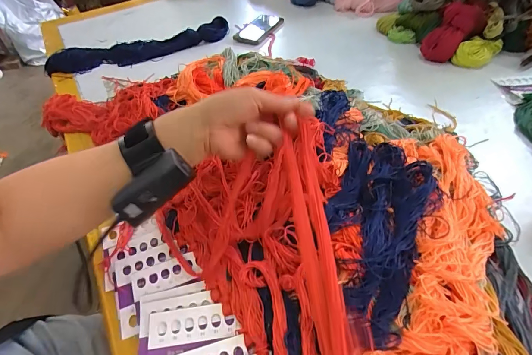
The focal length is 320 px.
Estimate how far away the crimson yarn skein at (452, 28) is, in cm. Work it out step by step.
Opposite edges: (422, 56), (479, 6)
Actual size ≈ 15.6 cm
Size in pixels = √((479 - 422)² + (56 - 6)²) = 76 px
Distance from the camera = focal length × actual size / size in pixels = 320 × 15.6 / 76 = 65.7 cm
